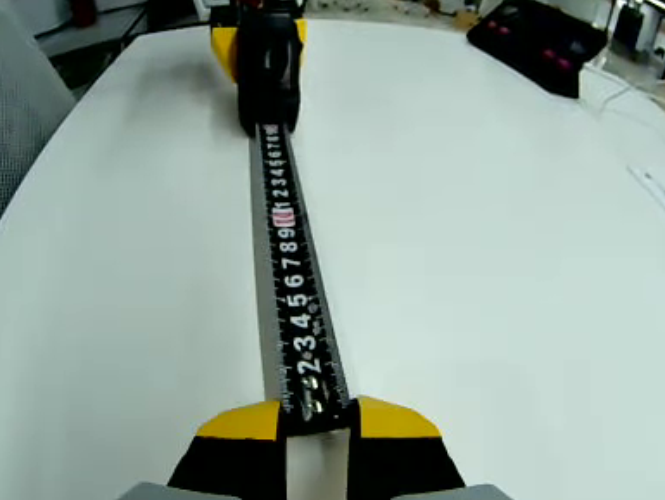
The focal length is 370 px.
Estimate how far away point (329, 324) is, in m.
0.145
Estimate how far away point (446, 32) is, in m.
0.646
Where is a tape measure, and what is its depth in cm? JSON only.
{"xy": [297, 324], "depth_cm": 14.4}
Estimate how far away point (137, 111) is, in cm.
30.3
